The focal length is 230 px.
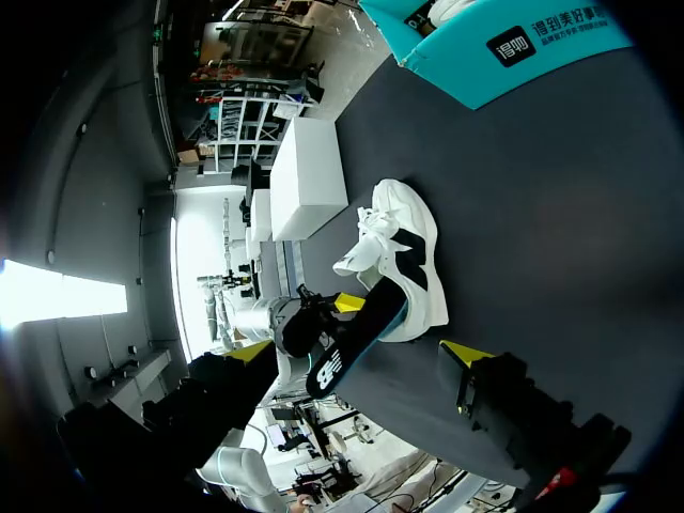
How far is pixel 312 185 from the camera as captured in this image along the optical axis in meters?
0.544

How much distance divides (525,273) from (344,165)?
534mm

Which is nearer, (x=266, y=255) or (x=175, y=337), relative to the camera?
(x=266, y=255)

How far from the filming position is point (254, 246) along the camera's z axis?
251.4cm

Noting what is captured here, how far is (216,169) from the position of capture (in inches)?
153.70

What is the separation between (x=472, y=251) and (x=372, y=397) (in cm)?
52.2

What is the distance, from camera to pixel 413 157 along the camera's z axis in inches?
15.16

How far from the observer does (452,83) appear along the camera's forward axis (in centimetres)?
20.2

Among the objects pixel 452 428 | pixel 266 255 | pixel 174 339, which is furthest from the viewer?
pixel 174 339

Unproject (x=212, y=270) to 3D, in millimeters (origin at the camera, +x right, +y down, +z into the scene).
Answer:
(-3044, 165, 3975)

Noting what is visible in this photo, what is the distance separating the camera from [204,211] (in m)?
3.993

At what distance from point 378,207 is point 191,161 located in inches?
208.62

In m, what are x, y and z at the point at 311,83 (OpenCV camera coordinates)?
(-0.666, -2.567, 2.410)

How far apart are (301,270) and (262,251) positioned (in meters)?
1.301

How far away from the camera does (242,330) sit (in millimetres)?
486

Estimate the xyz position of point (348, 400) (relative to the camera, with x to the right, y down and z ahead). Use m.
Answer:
(-0.035, 0.522, 0.740)

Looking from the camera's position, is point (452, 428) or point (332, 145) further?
point (332, 145)

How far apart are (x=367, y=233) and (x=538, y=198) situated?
265 mm

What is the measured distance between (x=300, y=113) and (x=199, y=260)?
350.6 centimetres

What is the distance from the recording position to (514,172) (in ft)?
0.752

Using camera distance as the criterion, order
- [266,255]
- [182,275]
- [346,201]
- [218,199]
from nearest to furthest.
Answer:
[346,201], [266,255], [182,275], [218,199]

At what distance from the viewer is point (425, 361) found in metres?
0.404
